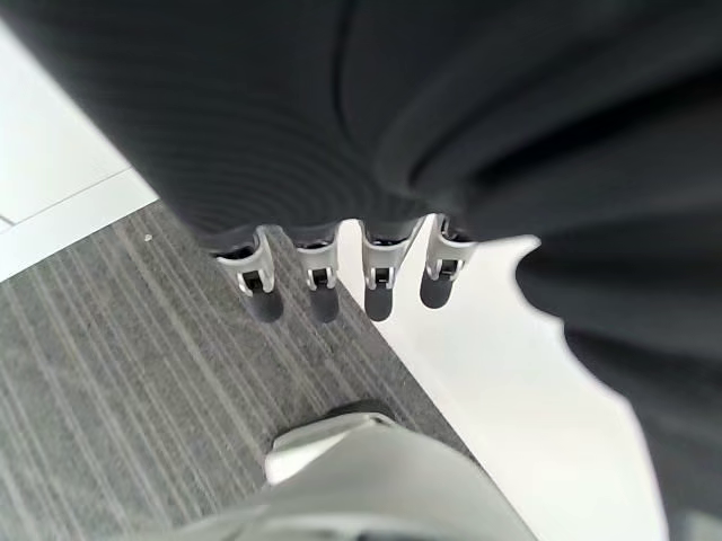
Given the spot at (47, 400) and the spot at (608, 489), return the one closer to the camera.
The spot at (608, 489).
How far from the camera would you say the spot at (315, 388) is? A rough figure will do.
54 cm.
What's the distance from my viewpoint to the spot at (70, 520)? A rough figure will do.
46 cm.
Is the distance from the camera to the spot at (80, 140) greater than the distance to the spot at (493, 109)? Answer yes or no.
Yes.
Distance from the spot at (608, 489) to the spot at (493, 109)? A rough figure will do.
33 cm.
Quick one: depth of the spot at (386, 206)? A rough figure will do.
9 cm.
